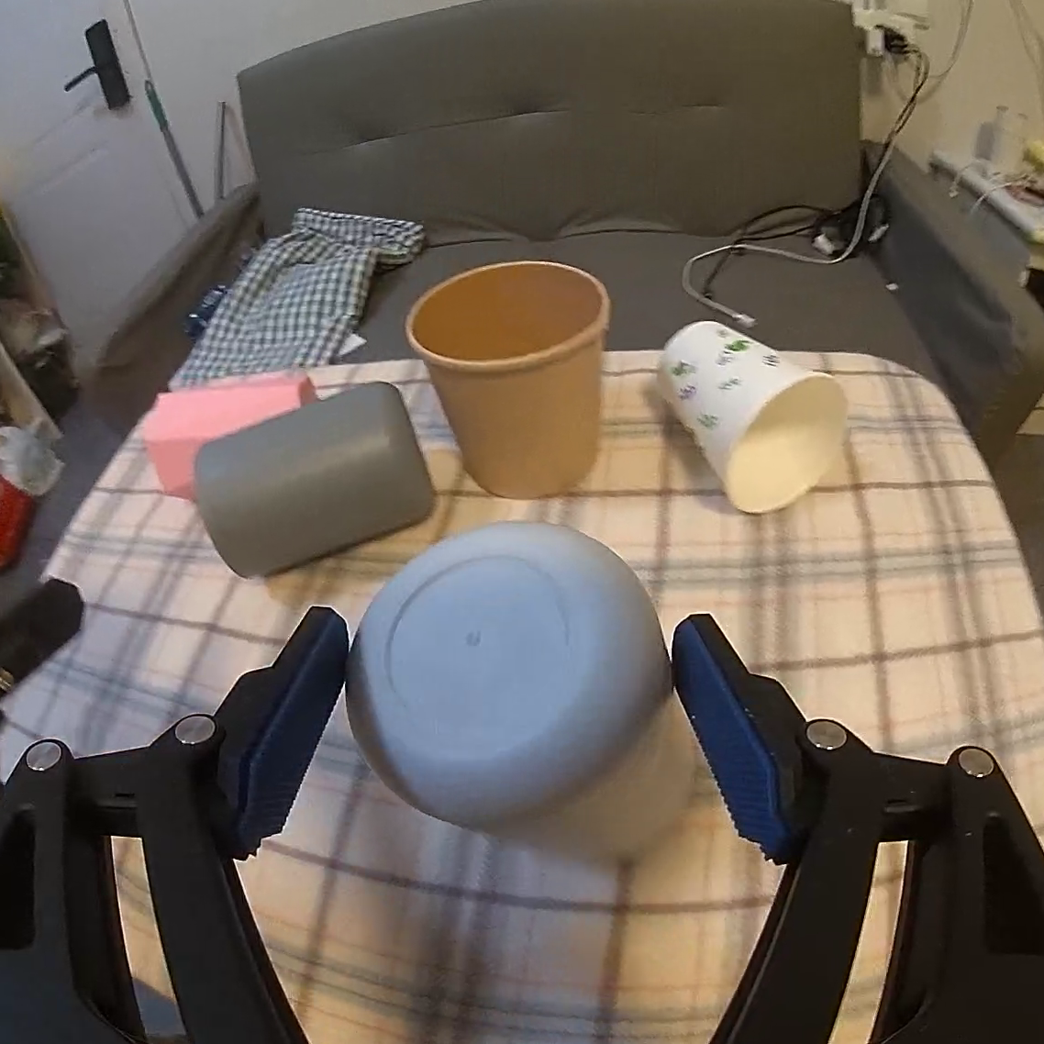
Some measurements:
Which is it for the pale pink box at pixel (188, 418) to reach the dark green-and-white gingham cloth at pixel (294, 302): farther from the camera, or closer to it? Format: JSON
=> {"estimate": "farther"}
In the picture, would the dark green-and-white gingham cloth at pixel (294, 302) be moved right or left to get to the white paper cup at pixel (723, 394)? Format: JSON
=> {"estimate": "right"}
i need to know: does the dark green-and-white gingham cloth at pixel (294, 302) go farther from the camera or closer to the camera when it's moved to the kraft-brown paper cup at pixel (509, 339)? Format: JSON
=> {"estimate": "closer"}
